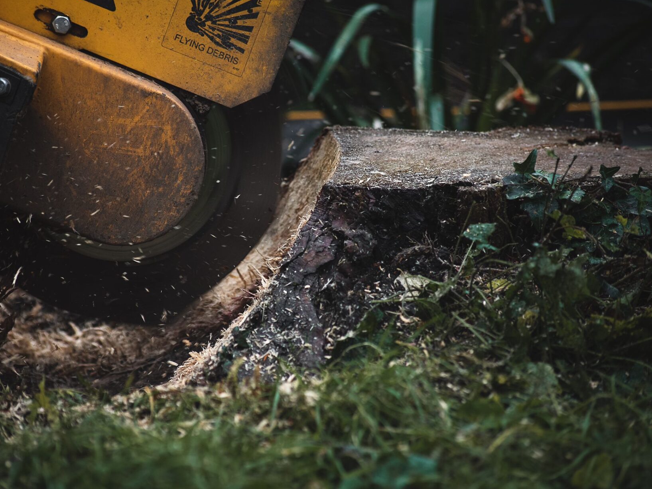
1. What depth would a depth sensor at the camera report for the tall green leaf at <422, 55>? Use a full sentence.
From the look of it, the tall green leaf at <422, 55> is 125.4 centimeters from the camera.
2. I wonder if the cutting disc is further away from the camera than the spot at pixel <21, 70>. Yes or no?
yes
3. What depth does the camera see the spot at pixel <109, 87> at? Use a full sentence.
The camera sees the spot at pixel <109, 87> at a depth of 77.1 centimeters.
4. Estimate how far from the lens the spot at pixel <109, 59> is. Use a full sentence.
The spot at pixel <109, 59> has a depth from the camera of 79.3 centimeters.
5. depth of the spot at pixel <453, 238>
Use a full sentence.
The spot at pixel <453, 238> lies at roughly 76.6 centimeters from the camera.
